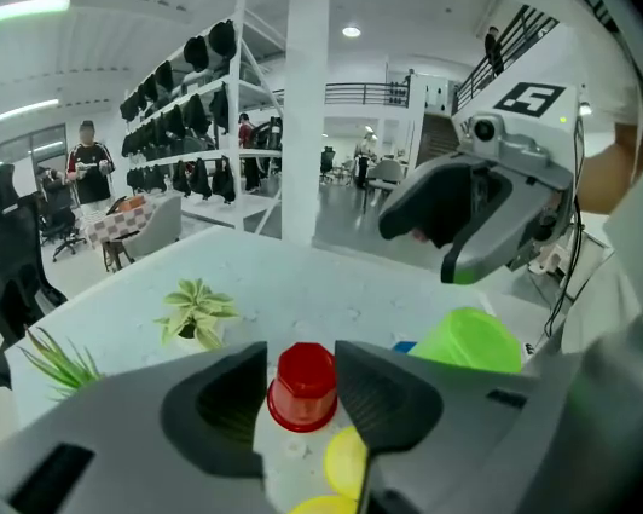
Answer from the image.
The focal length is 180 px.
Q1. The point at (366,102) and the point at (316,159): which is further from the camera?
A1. The point at (366,102)

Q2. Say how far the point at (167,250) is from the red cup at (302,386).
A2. 47.1 centimetres

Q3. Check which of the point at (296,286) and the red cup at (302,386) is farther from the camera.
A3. The point at (296,286)

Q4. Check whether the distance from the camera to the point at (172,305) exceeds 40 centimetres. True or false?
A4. False

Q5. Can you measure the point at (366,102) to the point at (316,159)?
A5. 617.7 centimetres

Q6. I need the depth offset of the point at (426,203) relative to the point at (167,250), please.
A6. -22.7 centimetres

